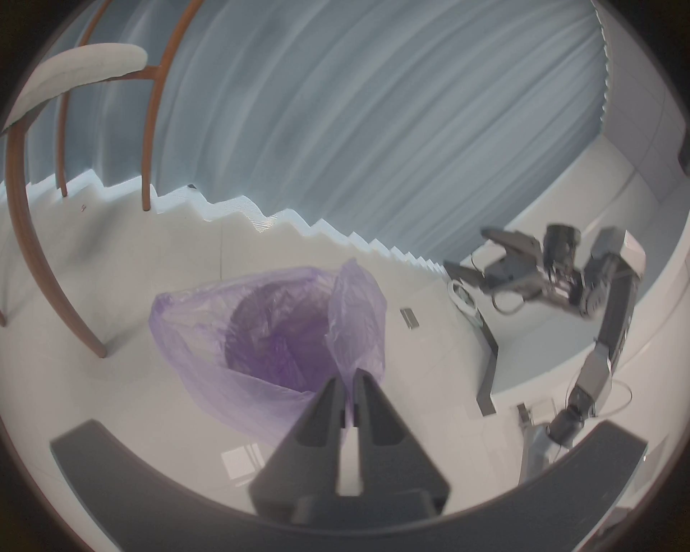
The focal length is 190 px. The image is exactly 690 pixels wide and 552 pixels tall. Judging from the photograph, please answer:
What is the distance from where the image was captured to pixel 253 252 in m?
0.59

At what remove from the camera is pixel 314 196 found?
2.468 ft

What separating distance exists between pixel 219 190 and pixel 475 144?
110.0 centimetres

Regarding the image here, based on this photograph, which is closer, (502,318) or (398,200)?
(398,200)

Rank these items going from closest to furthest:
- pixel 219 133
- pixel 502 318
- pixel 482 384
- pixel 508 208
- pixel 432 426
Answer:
pixel 219 133, pixel 432 426, pixel 482 384, pixel 508 208, pixel 502 318

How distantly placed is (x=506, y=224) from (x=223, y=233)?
2.33 m

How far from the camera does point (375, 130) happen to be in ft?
1.78

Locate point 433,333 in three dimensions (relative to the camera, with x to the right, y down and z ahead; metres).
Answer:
(0.511, 0.326, 0.994)

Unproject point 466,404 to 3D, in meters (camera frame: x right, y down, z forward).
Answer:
(0.659, 0.690, 0.774)

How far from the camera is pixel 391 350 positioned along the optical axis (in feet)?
2.34

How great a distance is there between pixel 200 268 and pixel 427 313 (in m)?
1.16

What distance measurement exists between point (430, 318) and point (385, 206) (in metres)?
0.72

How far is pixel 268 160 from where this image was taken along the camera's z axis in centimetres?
56.0

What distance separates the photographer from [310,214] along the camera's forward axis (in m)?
0.80

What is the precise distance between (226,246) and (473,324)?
2037 mm

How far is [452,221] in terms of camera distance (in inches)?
48.09

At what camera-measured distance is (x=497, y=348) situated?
1503mm

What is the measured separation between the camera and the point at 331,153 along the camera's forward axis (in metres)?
0.63

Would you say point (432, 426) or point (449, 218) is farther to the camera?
point (449, 218)

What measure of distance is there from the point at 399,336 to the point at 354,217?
1.963ft

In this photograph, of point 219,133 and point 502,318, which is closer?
point 219,133

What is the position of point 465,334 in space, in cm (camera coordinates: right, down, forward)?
(97.9, 46.4, 132.1)

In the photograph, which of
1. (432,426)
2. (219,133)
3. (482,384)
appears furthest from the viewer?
(482,384)
